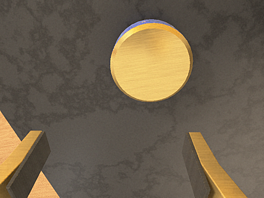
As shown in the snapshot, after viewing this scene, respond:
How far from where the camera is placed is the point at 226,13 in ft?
0.64

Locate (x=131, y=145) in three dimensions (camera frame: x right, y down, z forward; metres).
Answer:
(-0.001, 0.071, 0.290)

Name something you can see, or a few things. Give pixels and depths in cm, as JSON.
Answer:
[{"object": "can", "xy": [151, 61], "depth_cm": 18.7}]

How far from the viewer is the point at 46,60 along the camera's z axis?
0.740 feet

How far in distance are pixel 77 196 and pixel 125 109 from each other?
22.0 centimetres

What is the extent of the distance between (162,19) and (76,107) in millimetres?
157

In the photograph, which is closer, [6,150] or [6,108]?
[6,108]

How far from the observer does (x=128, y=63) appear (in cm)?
18.9

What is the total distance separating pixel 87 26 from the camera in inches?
8.08

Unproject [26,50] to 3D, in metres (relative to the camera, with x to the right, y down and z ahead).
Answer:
(-0.124, -0.056, 0.220)

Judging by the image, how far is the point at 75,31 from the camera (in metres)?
0.21

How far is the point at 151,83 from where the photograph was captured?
0.654 ft

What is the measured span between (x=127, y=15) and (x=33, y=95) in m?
0.16

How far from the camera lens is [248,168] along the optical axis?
0.31 meters

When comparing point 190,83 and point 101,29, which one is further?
point 190,83

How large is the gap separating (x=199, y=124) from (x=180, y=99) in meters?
0.05

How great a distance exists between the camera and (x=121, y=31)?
207mm
